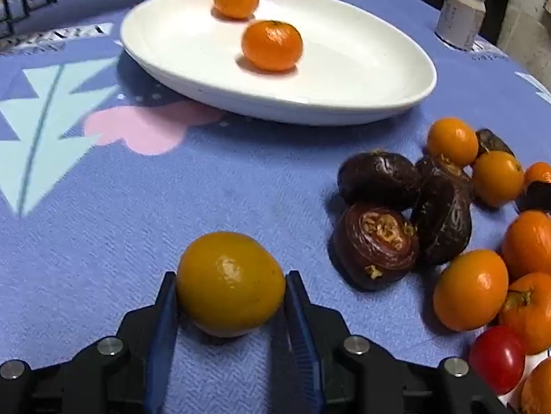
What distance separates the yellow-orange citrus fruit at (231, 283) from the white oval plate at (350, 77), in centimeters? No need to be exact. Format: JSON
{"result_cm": 22}

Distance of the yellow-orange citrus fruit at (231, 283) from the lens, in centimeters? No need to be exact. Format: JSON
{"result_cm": 10}

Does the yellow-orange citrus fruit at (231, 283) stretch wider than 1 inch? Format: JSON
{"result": true}

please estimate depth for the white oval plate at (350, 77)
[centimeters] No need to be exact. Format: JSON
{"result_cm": 25}

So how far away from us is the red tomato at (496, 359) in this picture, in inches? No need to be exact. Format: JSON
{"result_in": 4}

